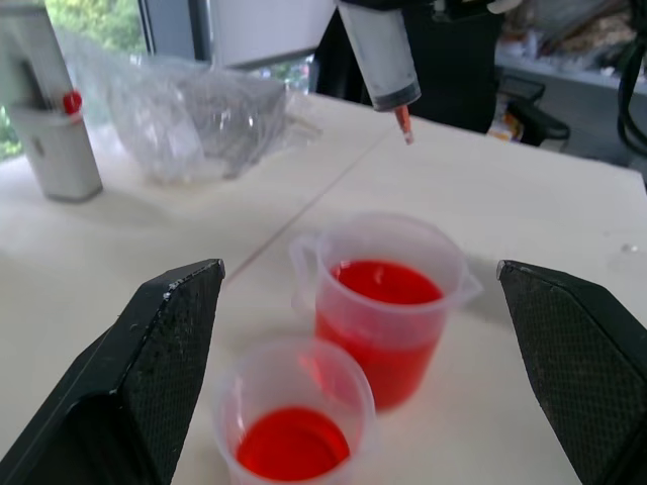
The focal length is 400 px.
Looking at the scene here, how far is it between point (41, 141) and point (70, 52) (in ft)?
0.309

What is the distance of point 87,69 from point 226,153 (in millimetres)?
159

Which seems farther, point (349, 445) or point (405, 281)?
point (405, 281)

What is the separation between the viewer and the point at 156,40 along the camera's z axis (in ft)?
3.367

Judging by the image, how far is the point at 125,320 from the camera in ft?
0.217

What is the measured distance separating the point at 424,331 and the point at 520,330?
14.6cm

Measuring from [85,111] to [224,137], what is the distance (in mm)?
148

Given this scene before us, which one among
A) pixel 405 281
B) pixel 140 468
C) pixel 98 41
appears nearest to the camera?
pixel 140 468

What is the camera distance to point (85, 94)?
40.4cm

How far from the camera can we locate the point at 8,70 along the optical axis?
0.359m

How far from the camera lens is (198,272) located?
0.085 meters

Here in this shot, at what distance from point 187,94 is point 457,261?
36.6 centimetres

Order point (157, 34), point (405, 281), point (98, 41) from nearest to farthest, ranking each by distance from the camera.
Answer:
point (405, 281) < point (98, 41) < point (157, 34)

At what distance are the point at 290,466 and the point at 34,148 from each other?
40.5 cm

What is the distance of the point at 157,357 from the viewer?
0.065 m

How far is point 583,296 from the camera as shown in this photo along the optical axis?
0.071 metres

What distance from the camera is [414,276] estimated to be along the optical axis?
0.276m

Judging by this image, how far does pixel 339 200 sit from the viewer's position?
47.5 centimetres

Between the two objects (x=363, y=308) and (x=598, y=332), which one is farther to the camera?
(x=363, y=308)

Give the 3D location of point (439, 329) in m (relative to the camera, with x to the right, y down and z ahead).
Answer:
(0.070, 0.053, 0.243)

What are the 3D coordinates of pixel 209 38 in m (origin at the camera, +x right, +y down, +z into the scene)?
(-0.289, -0.522, 1.003)

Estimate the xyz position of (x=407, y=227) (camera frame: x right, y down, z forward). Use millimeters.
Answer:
(58, -11, 278)

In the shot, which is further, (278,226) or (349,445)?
(278,226)
